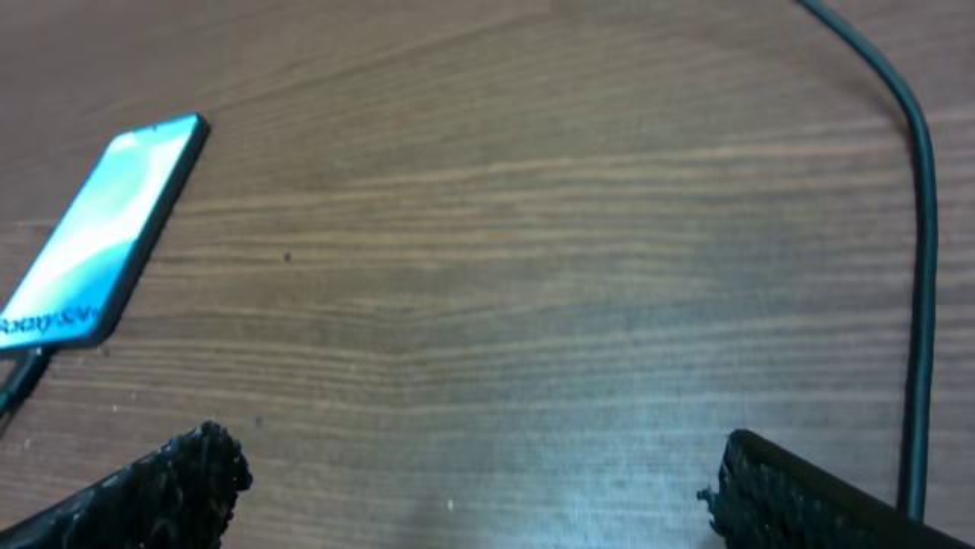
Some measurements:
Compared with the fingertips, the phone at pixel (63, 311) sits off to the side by 209 mm left.
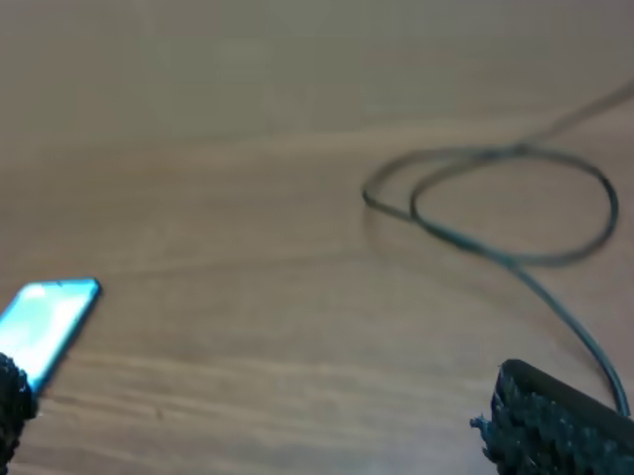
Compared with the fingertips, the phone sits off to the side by 177 mm left.
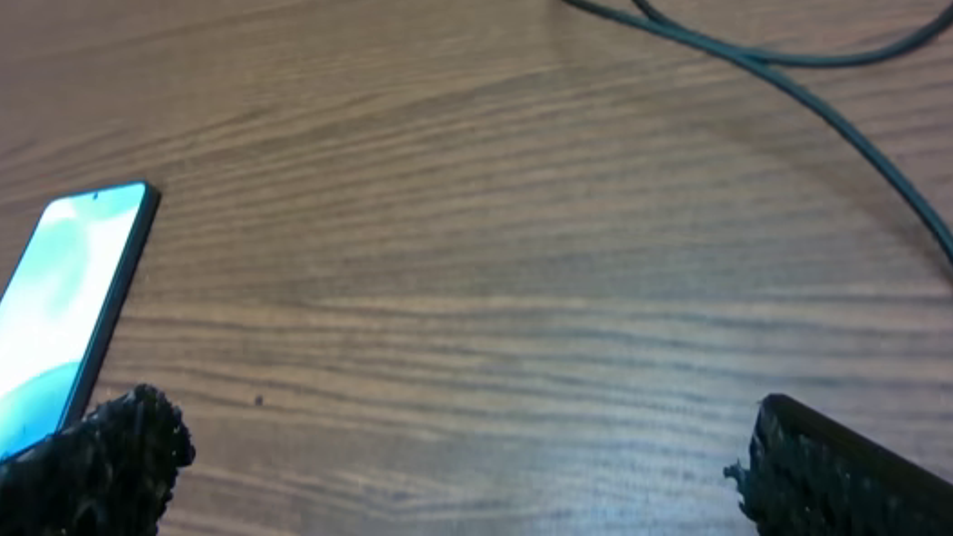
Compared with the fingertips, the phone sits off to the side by 203 mm left.
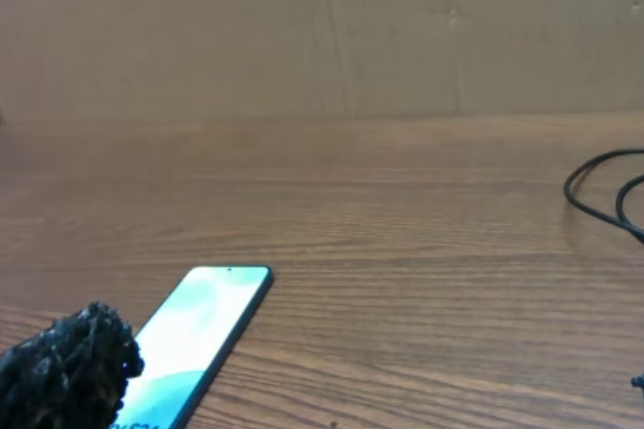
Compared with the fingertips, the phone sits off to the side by 145 mm left.
